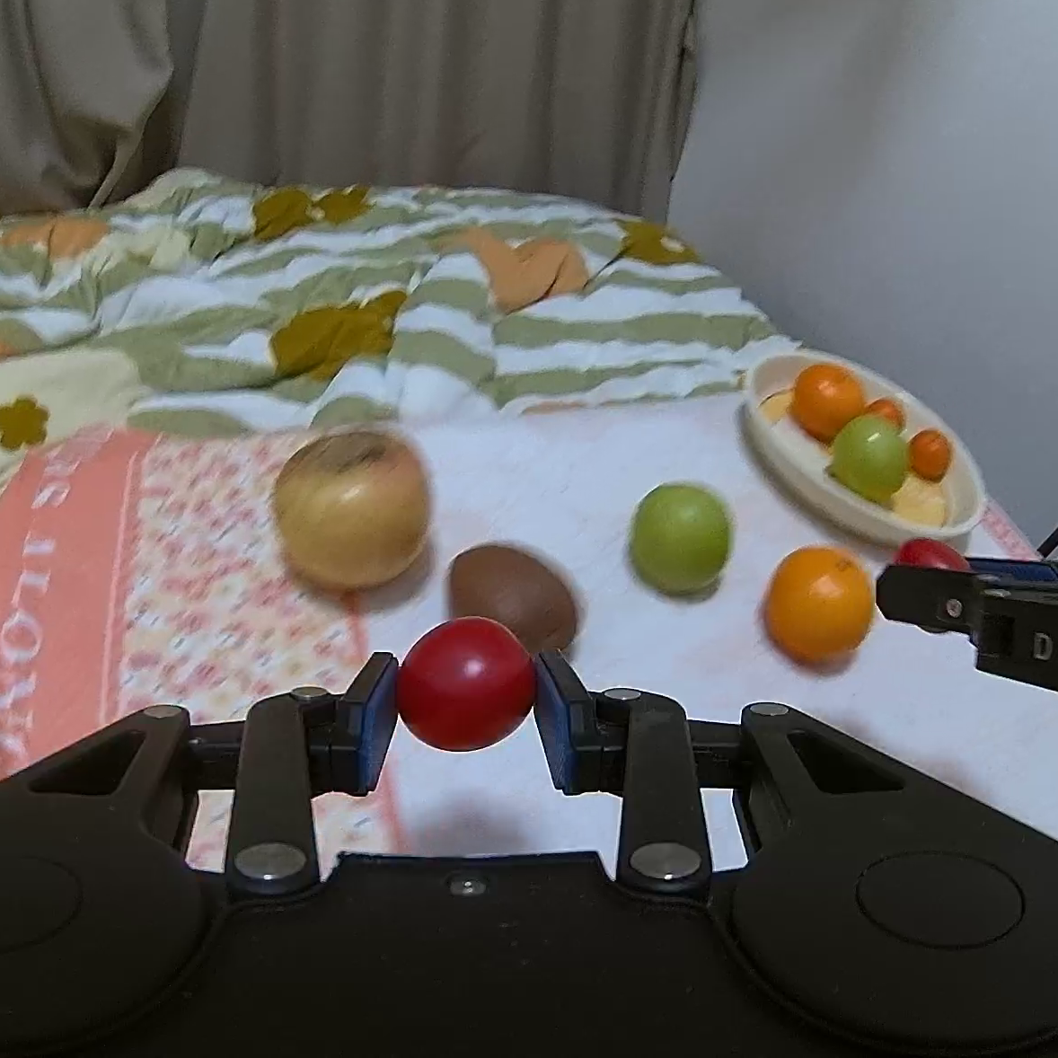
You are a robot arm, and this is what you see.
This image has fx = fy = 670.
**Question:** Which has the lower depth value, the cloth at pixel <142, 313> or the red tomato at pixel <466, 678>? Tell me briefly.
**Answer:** Closer: the red tomato

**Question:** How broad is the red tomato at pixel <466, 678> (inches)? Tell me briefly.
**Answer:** Maybe 1.2 inches.

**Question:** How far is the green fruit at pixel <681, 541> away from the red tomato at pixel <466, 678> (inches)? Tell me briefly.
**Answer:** About 7.7 inches, straight-line.

